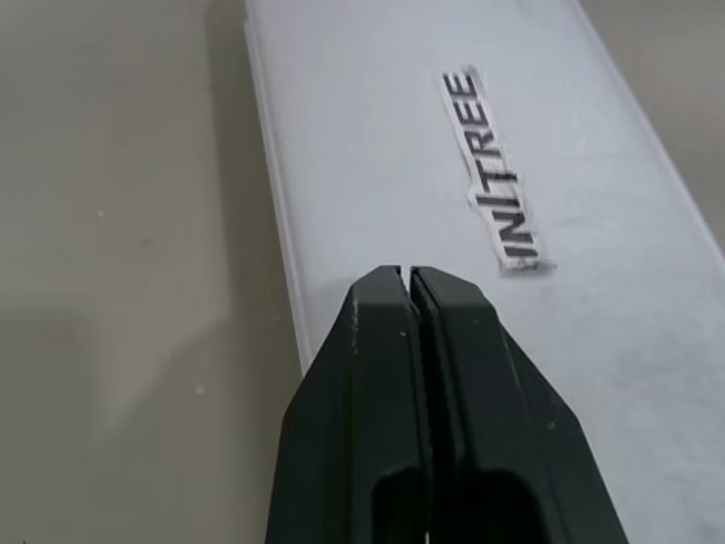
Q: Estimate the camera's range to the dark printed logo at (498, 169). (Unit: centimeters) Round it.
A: 12
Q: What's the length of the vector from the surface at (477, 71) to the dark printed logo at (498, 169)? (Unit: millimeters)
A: 27
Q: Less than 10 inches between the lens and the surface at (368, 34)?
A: Yes
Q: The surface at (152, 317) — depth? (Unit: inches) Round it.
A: 5
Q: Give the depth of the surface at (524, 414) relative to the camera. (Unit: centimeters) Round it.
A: 6
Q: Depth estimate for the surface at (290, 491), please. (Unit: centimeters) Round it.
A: 6
